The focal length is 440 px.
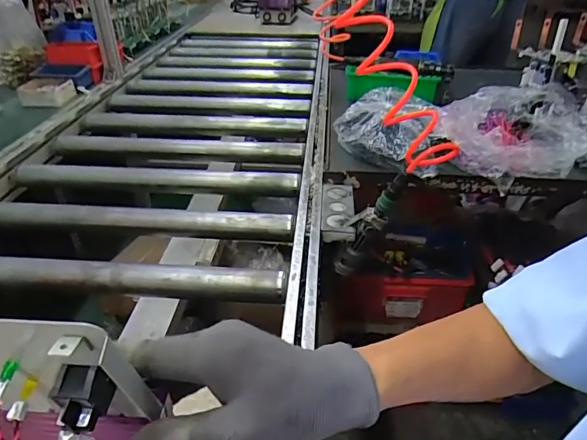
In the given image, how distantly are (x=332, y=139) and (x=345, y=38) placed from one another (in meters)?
0.409

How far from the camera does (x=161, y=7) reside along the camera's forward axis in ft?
5.778

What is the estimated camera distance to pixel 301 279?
0.606m

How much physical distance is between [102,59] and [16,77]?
0.245m

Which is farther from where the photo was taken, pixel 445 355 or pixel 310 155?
pixel 310 155

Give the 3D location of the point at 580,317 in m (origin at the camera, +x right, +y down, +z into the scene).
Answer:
(0.197, 0.067, 0.299)

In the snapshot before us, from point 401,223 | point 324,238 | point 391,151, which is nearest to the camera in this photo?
point 324,238

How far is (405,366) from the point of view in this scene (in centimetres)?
30.1

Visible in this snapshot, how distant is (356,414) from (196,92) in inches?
49.64

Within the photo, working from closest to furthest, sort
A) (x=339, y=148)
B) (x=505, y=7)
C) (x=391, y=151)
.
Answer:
(x=391, y=151), (x=339, y=148), (x=505, y=7)

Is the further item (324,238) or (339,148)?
(339,148)

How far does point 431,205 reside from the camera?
1143 mm

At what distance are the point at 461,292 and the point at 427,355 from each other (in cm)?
70.4

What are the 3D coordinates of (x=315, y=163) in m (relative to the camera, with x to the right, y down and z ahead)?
(0.046, -0.116, 0.895)

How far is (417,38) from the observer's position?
6.655 feet

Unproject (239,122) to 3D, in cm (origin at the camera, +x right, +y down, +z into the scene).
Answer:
(-13.4, -24.3, 109.0)

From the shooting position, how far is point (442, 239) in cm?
113.4

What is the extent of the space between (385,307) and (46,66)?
1.135m

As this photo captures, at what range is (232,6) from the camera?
2.281 metres

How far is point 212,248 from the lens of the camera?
102.0 cm

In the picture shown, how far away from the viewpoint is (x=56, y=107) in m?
1.099

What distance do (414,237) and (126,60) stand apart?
109.3cm
